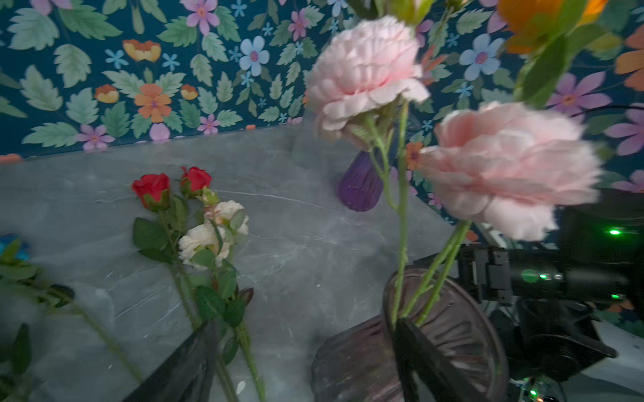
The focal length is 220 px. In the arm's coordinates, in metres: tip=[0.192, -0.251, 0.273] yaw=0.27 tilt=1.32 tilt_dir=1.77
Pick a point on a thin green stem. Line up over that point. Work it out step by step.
Thin green stem: pixel (242, 331)
Going straight down, the gripper lands: below the picture
Error right in the picture ~ -0.026 m
Error up in the picture ~ 0.090 m
Picture right, in the arm's axes = (cos(yaw), sin(yaw)) = (cos(0.27), sin(0.27)) = (0.964, 0.267)
Picture up, in the arm's axes = (-sin(yaw), cos(yaw)) = (-0.267, 0.964)
Move = error right * picture right + error up * picture up = -0.026 * (0.964, 0.267) + 0.090 * (-0.267, 0.964) = (-0.049, 0.080) m
Goal = tip + move = (0.192, -0.251) + (-0.049, 0.080) = (0.143, -0.171) m
Length of the move = sqrt((-0.049)**2 + 0.080**2) = 0.094 m
Lined up before the move (within 0.02 m)? 0.094 >= 0.02, so no
